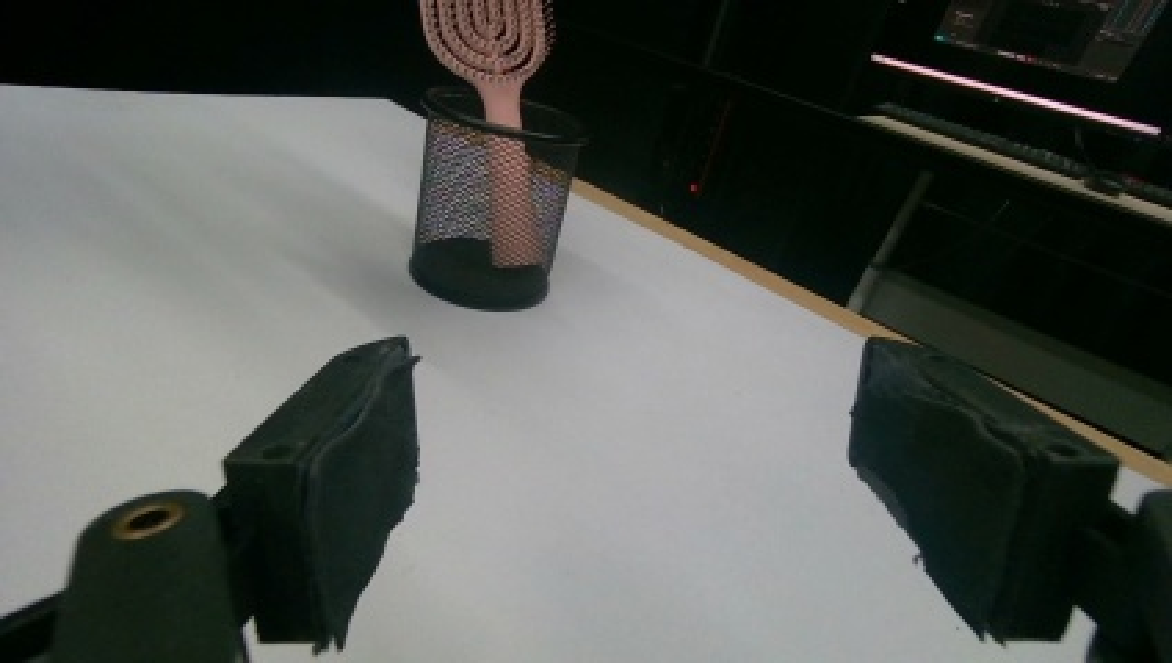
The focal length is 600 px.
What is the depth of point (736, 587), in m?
0.209
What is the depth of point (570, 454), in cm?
24.7
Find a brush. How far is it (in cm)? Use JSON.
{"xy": [493, 84], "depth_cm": 33.6}
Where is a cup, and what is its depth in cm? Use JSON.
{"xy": [490, 208], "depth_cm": 30.3}
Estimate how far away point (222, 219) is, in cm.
34.4
